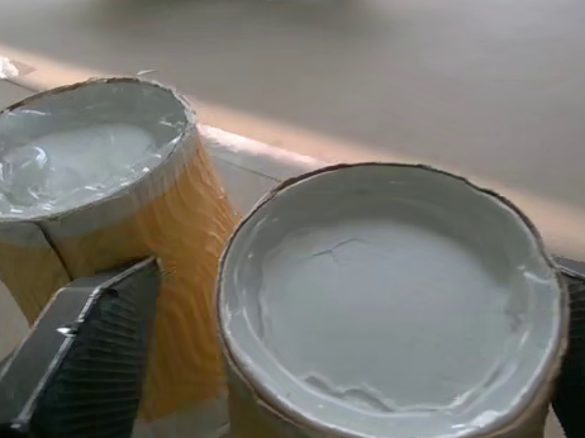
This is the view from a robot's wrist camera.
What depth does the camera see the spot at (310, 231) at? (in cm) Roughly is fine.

Around 8 cm.

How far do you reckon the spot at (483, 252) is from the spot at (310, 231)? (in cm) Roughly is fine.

Around 3 cm.

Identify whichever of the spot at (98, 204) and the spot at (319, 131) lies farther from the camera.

The spot at (319, 131).

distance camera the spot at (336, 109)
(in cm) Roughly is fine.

Around 26 cm.

